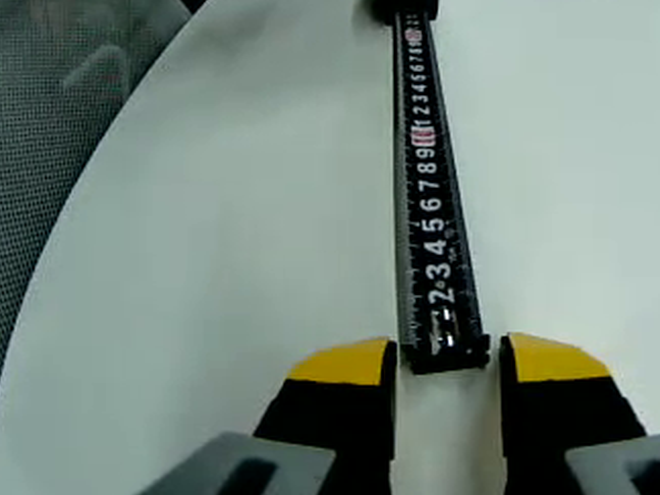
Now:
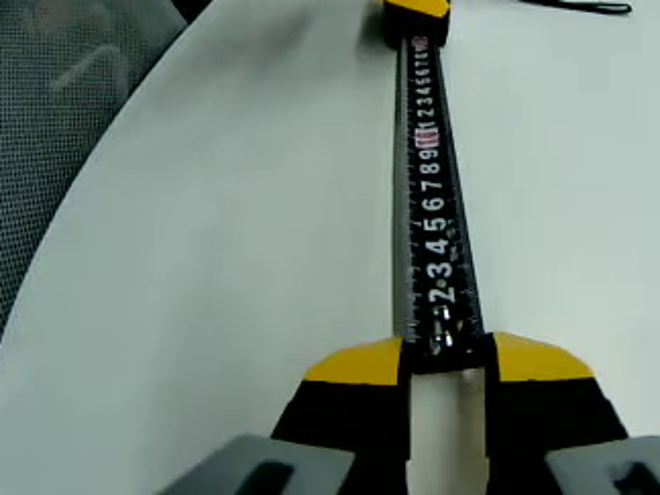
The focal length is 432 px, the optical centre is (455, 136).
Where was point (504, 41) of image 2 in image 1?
[496, 20]
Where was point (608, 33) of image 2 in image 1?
[599, 9]
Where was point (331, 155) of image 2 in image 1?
[329, 134]
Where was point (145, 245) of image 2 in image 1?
[153, 228]
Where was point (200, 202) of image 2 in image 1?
[205, 185]
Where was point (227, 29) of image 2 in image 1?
[226, 21]
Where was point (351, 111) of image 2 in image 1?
[348, 91]
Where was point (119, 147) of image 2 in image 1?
[125, 139]
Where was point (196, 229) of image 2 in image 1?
[202, 210]
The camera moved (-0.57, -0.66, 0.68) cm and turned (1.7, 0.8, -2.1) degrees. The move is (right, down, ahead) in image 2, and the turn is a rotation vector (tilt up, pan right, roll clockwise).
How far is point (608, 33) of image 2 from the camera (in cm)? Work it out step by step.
Same point in image 1: (599, 9)
Lens distortion: too large to triangulate
Depth by eye ~ 30.0 cm
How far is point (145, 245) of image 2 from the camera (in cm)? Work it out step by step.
Same point in image 1: (153, 228)
Lens distortion: too large to triangulate
Depth by eye ~ 16.0 cm
